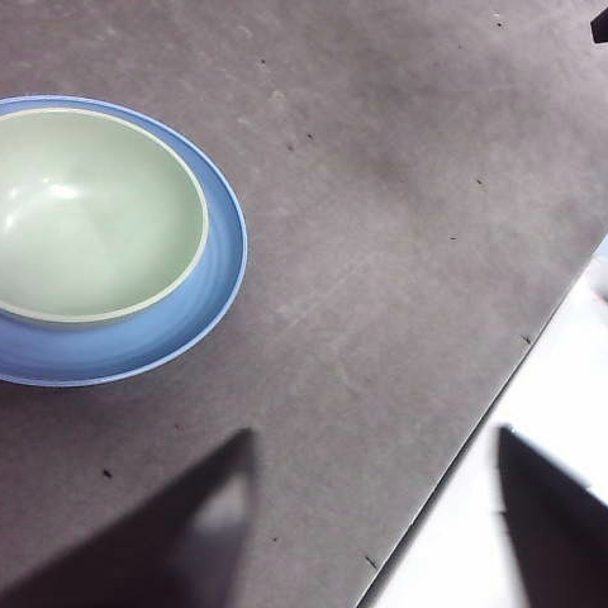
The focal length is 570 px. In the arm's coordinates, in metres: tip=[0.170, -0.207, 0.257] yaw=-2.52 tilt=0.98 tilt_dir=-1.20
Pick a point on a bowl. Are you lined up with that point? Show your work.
Bowl: at (86, 218)
Where the gripper would land if lowered straight down: (232, 587)
Offset right in the picture ≈ -0.115 m
Offset up in the picture ≈ 0.187 m
Picture right, in the arm's axes = (cos(yaw), sin(yaw)) = (cos(-2.52), sin(-2.52)) = (-0.813, -0.582)
Picture up, in the arm's axes = (-sin(yaw), cos(yaw)) = (0.582, -0.813)
Move = offset right × picture right + offset up × picture up = -0.115 × (-0.813, -0.582) + 0.187 × (0.582, -0.813) = (0.202, -0.085) m
Goal = tip + move = (0.170, -0.207) + (0.202, -0.085) = (0.372, -0.292) m
Distance to move = √(0.202² + (-0.085)²) = 0.219 m
Lined up (within 0.02 m)? 0.219 ≥ 0.02, so no
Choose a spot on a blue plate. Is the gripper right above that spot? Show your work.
Blue plate: at (8, 348)
Where the gripper would land if lowered straight down: (232, 587)
Offset right in the picture ≈ -0.128 m
Offset up in the picture ≈ 0.096 m
Picture right, in the arm's axes = (cos(yaw), sin(yaw)) = (cos(-2.52), sin(-2.52)) = (-0.813, -0.582)
Picture up, in the arm's axes = (-sin(yaw), cos(yaw)) = (0.582, -0.813)
Move = offset right × picture right + offset up × picture up = -0.128 × (-0.813, -0.582) + 0.096 × (0.582, -0.813) = (0.160, -0.004) m
Goal = tip + move = (0.170, -0.207) + (0.160, -0.004) = (0.330, -0.211) m
Distance to move = √(0.160² + (-0.004)²) = 0.160 m
Lined up (within 0.02 m)? 0.160 ≥ 0.02, so no
